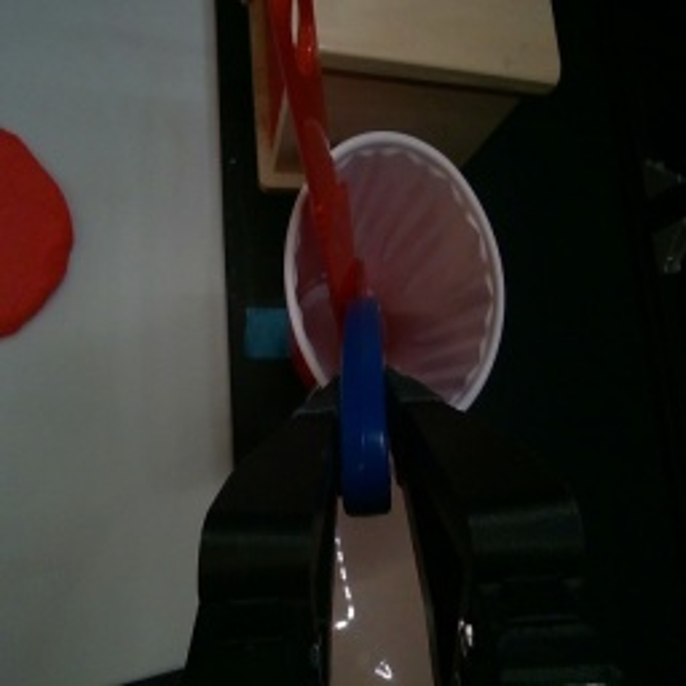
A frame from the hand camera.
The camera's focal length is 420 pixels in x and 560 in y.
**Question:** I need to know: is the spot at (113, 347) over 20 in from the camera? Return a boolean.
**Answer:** False

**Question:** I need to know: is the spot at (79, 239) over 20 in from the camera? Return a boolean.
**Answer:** False

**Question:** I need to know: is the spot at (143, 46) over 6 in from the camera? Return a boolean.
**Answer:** True

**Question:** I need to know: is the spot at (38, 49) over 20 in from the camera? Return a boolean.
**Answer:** False

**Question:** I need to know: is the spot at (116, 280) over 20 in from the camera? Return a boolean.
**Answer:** False

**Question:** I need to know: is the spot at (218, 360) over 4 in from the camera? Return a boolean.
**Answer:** True

